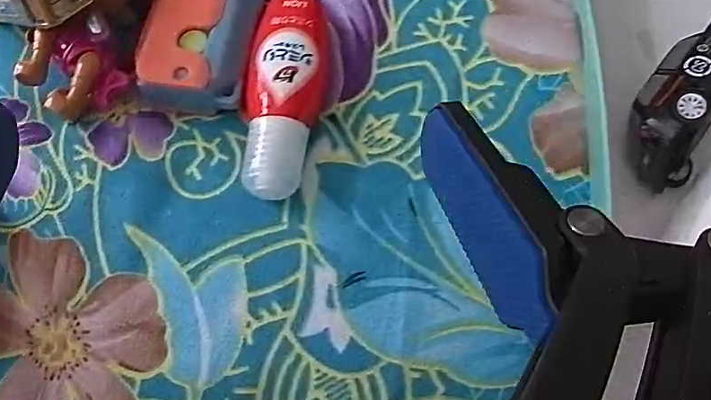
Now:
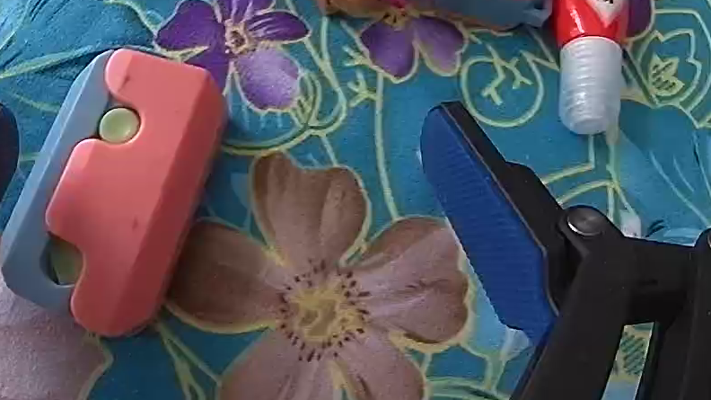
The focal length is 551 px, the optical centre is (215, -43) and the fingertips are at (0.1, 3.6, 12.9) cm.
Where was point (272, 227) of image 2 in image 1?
[20, 283]
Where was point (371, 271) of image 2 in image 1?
[90, 314]
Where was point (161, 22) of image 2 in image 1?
out of view
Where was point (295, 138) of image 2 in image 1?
[36, 218]
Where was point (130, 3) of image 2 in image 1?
out of view
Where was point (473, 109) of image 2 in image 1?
[176, 185]
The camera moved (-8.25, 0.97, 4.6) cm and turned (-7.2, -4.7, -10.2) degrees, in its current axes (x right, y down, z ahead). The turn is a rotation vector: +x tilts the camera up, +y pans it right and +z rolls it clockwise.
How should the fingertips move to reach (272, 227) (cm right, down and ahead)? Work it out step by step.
Same point in image 1: (20, 283)
Lens distortion: too large to triangulate
Depth by eye ≈ 12.5 cm
Right of the camera ≈ 1.4 cm
Down from the camera ≈ 6.7 cm
Offset = (right, down, depth) - fingertips = (1.4, 6.7, 12.5) - (0.1, 3.6, 12.9) = (1.3, 3.1, -0.4) cm
Is that point where the fingertips would close? no
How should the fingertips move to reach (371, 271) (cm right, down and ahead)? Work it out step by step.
Same point in image 1: (90, 314)
Lens distortion: too large to triangulate
Depth by eye ≈ 11.5 cm
Right of the camera ≈ 3.8 cm
Down from the camera ≈ 7.6 cm
Offset = (right, down, depth) - fingertips = (3.8, 7.6, 11.5) - (0.1, 3.6, 12.9) = (3.7, 4.0, -1.4) cm
Is that point where the fingertips would close? no
